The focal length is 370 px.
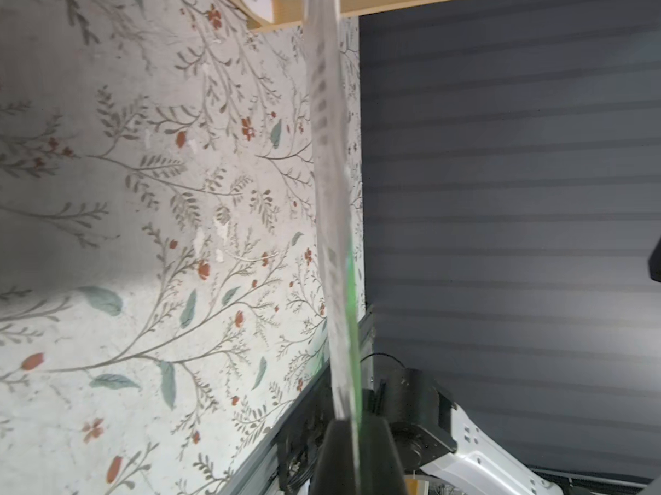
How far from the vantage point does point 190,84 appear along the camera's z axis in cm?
23.2

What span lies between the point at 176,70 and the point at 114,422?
0.18 metres

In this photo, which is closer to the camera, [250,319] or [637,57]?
[250,319]

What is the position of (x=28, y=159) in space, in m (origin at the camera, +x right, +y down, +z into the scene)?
(-0.115, -0.032, 0.147)

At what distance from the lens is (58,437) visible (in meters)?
0.16

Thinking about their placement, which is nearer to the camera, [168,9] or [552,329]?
[168,9]

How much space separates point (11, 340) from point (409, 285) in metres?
0.61

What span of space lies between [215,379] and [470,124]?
1.869ft

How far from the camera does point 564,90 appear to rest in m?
0.58

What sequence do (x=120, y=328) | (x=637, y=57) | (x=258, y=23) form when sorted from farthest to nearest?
1. (x=637, y=57)
2. (x=258, y=23)
3. (x=120, y=328)

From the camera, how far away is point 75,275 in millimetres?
167

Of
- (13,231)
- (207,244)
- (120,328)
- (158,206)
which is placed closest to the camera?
(13,231)

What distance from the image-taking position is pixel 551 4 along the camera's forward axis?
57.0 cm

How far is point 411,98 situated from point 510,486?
1.854ft

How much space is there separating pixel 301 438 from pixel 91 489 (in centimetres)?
23.0

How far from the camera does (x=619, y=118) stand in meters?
0.56

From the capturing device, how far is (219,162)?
0.26 m

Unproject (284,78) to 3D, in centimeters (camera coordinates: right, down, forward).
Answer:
(-4.3, -15.4, 35.3)

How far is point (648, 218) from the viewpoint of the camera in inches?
21.99

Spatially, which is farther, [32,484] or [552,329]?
[552,329]

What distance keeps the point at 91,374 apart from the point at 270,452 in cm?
21.3

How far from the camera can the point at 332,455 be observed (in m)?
0.08

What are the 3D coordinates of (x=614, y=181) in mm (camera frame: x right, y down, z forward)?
(464, -102, 568)
